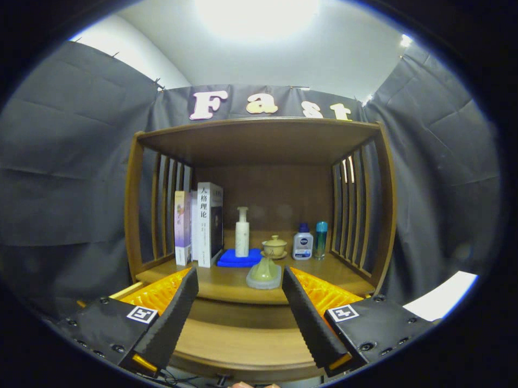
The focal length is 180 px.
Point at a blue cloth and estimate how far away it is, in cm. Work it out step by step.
Position in the image: (228, 261)
Opposite edges: (219, 257), (261, 257)
Span in pixels = 261 − 219 = 42 px
Actual span ≈ 11.6 cm
Distance = focal length × actual span ÷ span in pixels = 180 × 11.6 ÷ 42 = 49.7 cm
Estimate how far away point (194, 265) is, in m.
0.458
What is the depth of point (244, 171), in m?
0.648
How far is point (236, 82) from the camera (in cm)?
206.3
